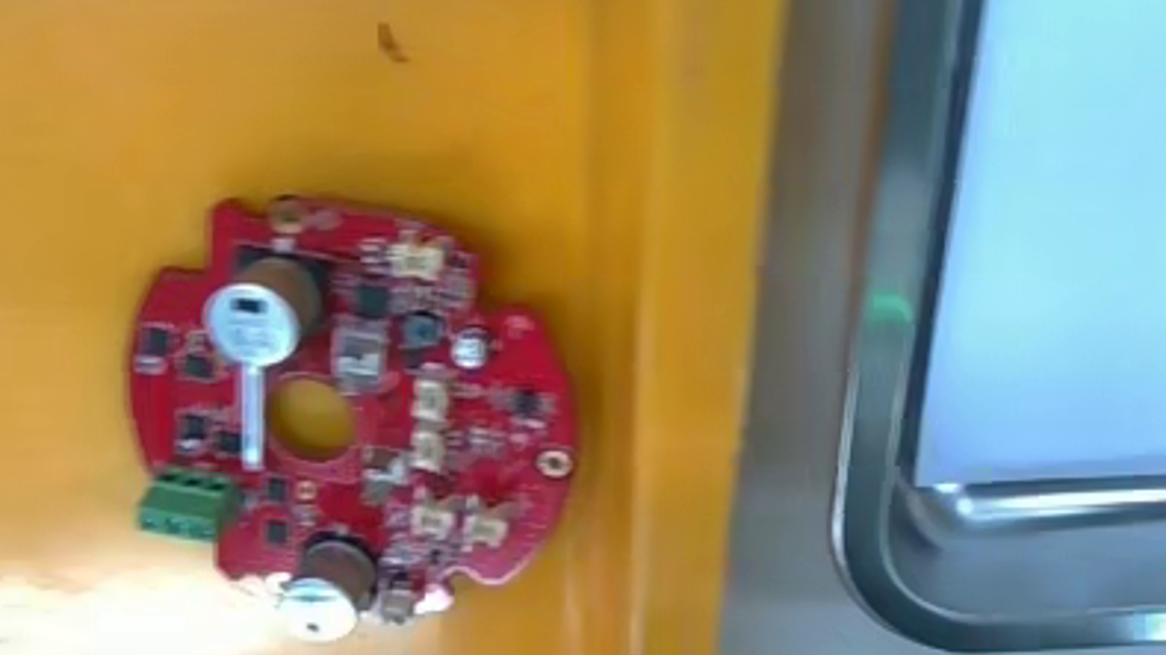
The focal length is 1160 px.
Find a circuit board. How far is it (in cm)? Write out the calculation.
Position in the image: (464, 429)
Edge pixels: (132, 345), (573, 467)
Apparent size = sqrt((573 - 132)^2 + (467 - 345)^2) = 458 px
True size: about 9.0 cm
Distance from the camera = focal length * true size / apparent size = 1160 * 9.0 / 458 = 22.8 cm
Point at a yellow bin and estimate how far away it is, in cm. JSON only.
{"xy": [228, 16], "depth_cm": 20.2}
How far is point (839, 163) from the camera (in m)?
0.231
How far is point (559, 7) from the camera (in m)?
0.208
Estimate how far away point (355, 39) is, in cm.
20.7
